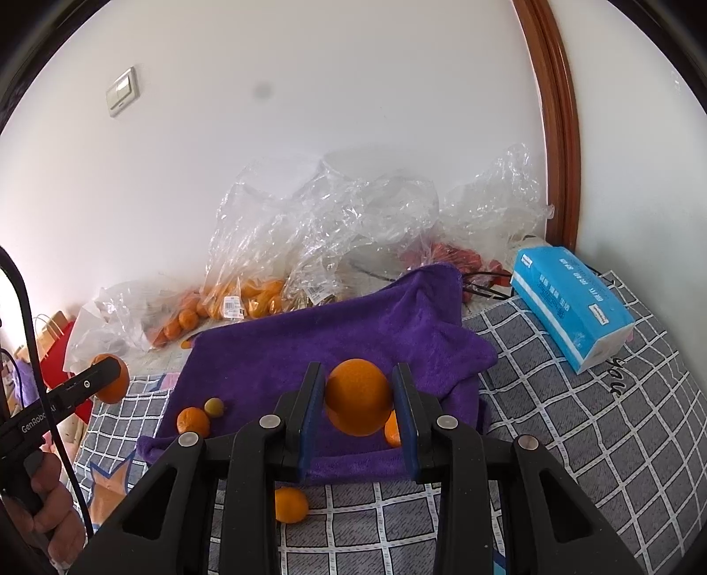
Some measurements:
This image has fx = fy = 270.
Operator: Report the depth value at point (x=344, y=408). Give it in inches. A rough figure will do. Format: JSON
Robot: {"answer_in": 4}
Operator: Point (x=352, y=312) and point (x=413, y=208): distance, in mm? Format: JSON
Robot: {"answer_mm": 148}
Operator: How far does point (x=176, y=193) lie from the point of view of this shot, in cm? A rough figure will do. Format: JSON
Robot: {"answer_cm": 40}
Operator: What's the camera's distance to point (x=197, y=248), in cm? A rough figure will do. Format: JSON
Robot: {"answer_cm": 47}
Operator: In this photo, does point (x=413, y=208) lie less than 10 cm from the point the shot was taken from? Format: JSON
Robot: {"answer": false}
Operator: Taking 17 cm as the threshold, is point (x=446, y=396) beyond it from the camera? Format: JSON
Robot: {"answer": true}
